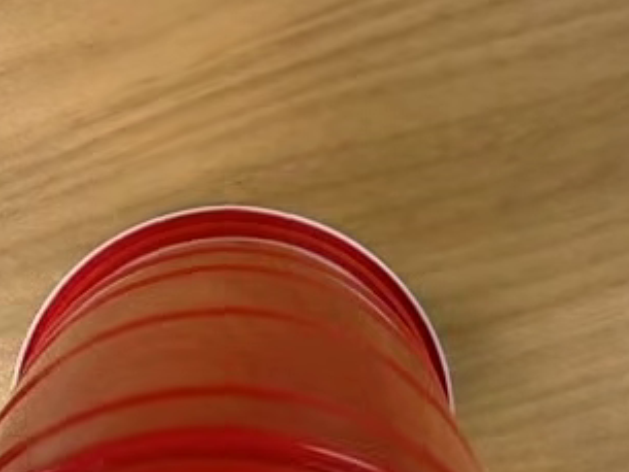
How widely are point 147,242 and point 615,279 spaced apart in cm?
10.1

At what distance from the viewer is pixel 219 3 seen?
0.559 ft

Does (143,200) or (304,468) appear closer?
(304,468)

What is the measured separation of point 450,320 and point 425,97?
0.156 feet

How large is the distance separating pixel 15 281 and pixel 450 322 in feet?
0.313

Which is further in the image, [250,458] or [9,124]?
[9,124]

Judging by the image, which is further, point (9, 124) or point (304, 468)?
point (9, 124)

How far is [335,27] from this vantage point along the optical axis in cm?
17.3

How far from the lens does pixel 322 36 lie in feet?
0.566

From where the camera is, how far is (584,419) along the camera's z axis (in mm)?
183

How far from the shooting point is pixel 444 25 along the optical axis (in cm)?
17.5

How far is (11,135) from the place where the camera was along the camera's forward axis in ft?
0.551

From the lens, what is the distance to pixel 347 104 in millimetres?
174

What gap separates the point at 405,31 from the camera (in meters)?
0.174

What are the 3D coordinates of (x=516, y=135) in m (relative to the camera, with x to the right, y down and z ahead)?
(0.041, -0.020, 0.177)

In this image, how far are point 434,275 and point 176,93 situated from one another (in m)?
0.067

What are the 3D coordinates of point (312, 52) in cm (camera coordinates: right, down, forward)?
(-0.1, -3.7, 17.3)

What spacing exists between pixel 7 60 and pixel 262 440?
127mm

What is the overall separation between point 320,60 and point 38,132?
2.41 inches

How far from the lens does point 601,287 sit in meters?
0.181

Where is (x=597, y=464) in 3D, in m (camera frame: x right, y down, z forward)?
(0.063, 0.052, 0.183)
